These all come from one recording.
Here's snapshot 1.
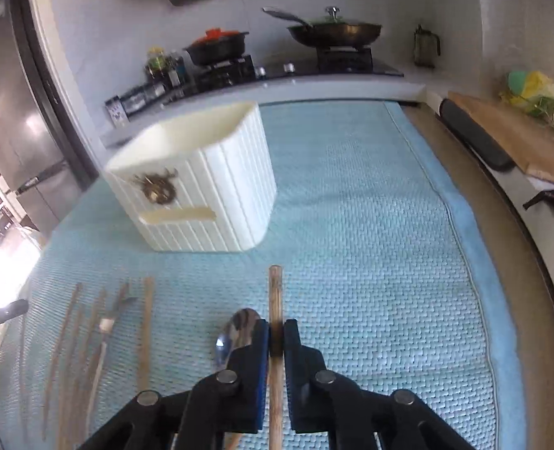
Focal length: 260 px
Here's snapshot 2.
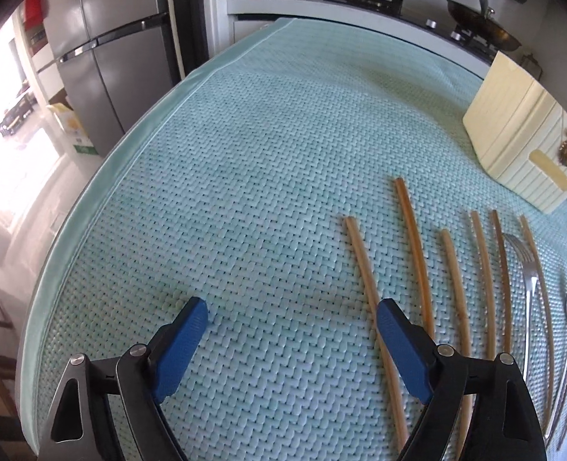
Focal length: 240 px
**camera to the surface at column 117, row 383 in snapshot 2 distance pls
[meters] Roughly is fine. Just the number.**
0.05

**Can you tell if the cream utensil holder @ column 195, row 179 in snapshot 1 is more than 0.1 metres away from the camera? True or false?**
True.

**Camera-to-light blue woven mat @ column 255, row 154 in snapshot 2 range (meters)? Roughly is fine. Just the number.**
0.17

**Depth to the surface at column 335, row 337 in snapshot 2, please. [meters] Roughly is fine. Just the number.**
0.11

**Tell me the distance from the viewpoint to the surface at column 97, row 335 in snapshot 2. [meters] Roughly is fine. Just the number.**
0.10

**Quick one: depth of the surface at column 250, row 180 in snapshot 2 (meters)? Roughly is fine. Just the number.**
0.16

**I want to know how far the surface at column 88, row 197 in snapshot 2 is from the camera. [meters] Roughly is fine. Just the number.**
0.15

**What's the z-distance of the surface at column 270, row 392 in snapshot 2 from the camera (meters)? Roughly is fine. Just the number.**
0.10

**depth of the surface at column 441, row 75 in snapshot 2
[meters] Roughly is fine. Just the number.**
0.32

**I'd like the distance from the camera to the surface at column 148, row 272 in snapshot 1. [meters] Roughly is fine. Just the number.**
0.27

